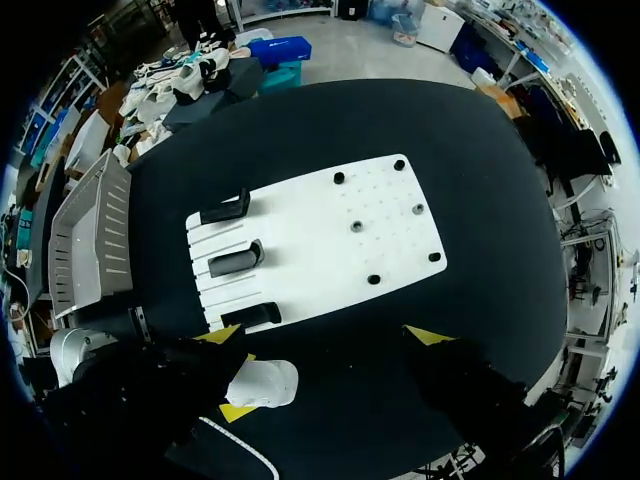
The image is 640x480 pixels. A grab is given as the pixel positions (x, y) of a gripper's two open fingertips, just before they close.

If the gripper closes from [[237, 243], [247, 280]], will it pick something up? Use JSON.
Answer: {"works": true}

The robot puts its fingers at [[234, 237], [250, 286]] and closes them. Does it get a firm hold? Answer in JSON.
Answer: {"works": true}

